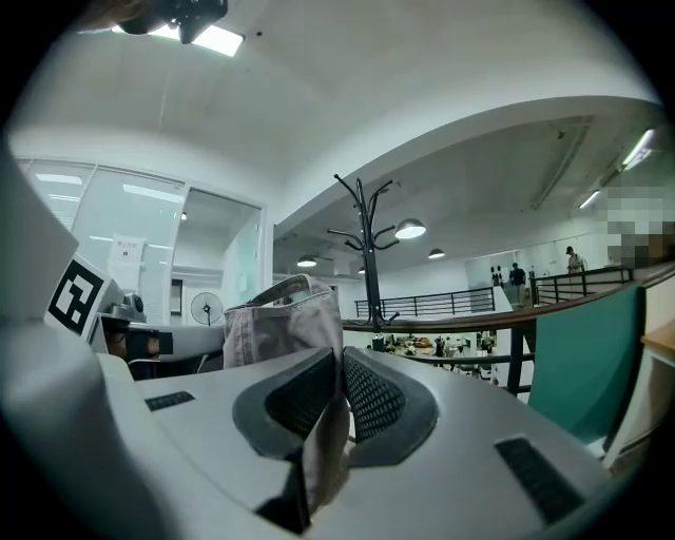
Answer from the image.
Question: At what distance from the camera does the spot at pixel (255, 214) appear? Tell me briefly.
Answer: Approximately 1.92 m.

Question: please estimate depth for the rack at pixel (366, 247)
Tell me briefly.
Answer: About 0.68 m.

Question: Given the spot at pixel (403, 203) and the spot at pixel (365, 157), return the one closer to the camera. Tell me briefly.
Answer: The closer one is the spot at pixel (365, 157).

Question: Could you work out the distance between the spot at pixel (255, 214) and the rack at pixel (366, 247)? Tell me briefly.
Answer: Close to 1.86 m.

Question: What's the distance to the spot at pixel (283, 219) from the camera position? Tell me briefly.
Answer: 1.85 m or so.

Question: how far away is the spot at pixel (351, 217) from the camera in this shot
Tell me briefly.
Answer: I'd estimate 3.99 m.

